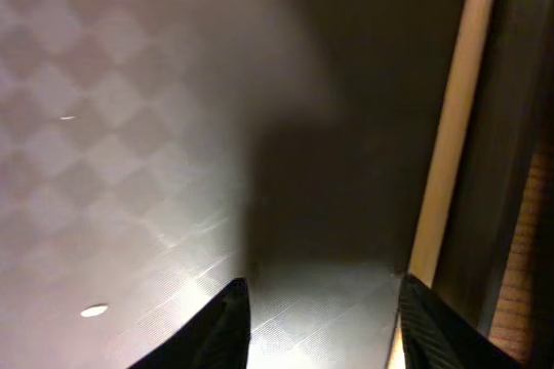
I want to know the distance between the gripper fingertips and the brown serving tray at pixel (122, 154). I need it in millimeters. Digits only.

74

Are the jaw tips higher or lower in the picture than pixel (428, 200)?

lower

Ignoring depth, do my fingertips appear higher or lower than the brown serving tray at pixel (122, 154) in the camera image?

lower

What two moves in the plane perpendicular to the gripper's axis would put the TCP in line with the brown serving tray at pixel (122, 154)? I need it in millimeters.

left 60, up 38

